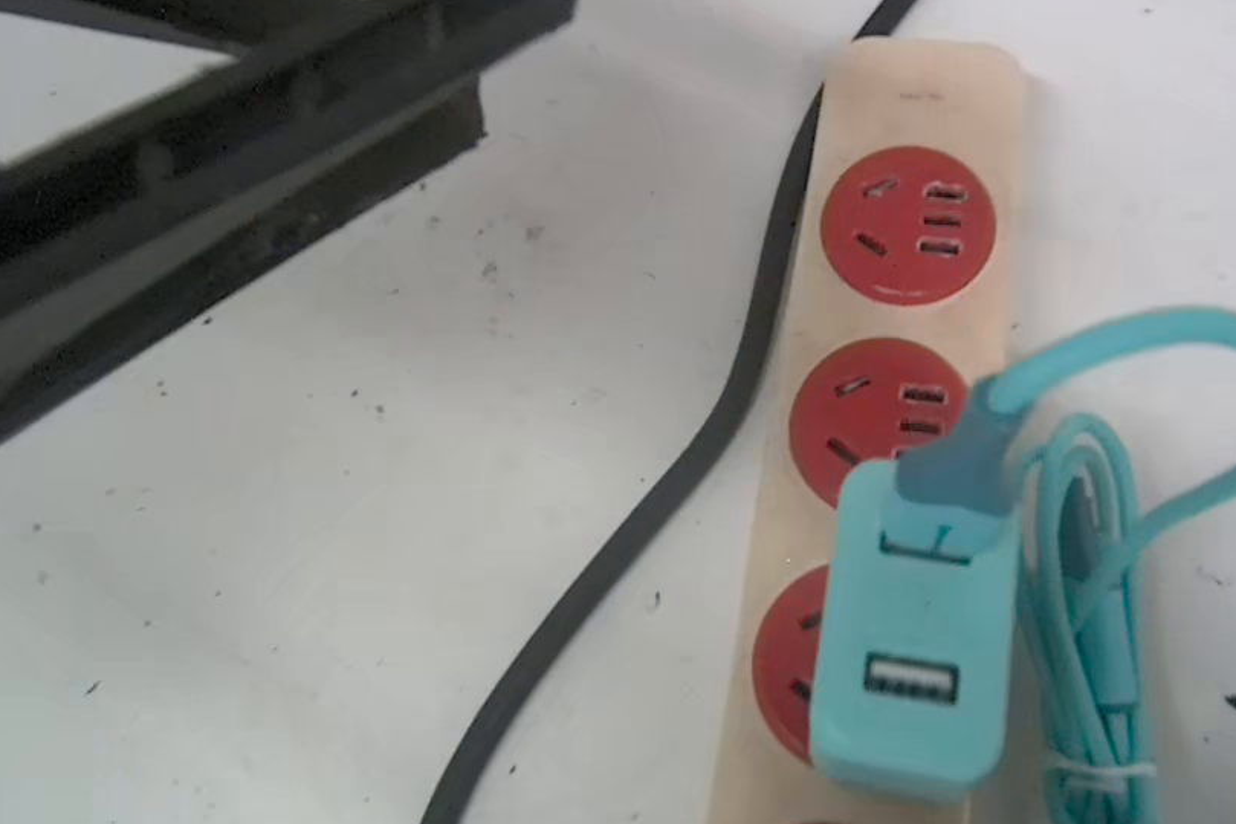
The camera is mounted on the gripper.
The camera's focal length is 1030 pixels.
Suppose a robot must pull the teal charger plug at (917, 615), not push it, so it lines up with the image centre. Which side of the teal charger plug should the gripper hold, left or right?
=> left
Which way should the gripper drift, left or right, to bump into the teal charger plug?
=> right
